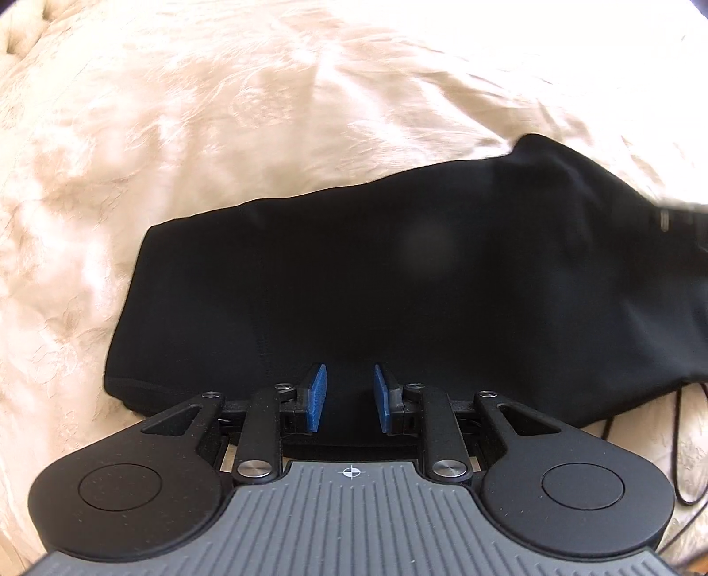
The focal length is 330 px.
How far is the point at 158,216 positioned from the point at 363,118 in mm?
171

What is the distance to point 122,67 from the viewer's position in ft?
0.850

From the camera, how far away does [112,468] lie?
50 mm

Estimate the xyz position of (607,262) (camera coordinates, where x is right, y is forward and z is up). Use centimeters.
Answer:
(16.5, 16.0, 2.0)

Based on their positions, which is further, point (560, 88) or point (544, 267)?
point (560, 88)

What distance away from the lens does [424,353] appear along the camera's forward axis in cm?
16.2

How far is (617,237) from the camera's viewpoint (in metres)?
0.159

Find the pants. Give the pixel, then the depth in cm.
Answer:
[376,283], 16.8 cm

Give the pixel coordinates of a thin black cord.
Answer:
[675,447]

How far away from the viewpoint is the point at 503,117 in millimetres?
224

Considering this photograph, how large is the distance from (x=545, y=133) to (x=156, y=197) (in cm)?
32.6

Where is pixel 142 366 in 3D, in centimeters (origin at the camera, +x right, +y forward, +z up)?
(-11.1, 14.8, -3.9)

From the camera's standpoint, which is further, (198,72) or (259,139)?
(198,72)

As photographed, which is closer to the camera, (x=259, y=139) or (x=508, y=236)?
(x=508, y=236)

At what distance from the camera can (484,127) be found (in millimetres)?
219

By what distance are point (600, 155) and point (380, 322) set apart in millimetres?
266

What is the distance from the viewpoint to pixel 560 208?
0.168m

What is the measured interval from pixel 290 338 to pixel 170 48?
1.310ft

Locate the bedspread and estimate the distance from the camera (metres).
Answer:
(221,132), 0.228 metres

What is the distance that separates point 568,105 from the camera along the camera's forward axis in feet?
0.759
